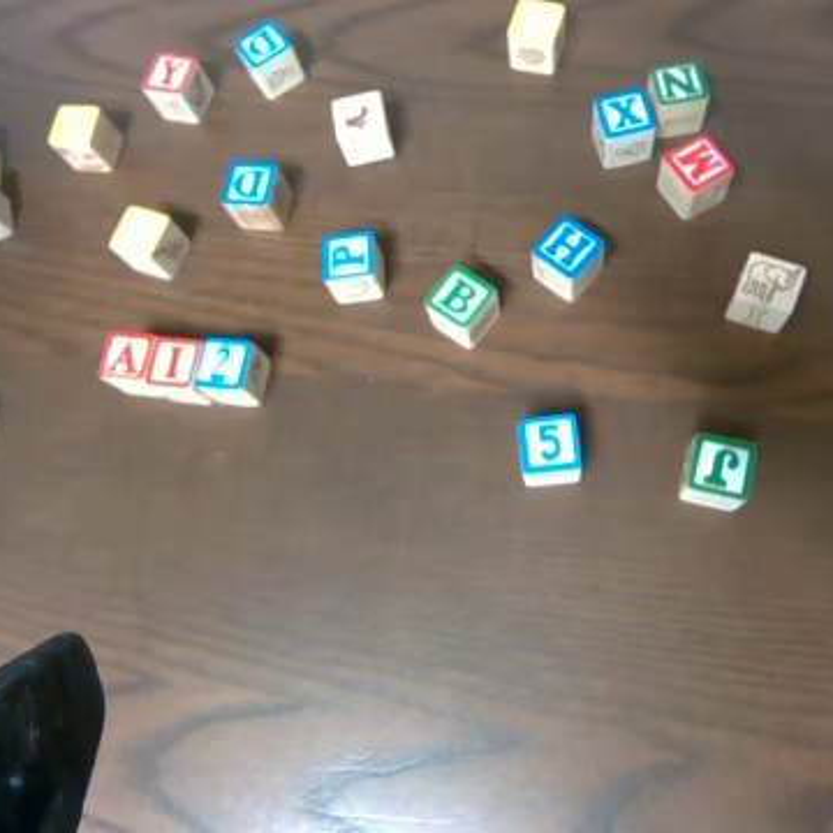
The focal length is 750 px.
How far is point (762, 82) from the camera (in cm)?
46.7
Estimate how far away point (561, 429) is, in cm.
38.5
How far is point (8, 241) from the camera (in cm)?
50.2
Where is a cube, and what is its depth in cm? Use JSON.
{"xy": [461, 301], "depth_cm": 41.4}
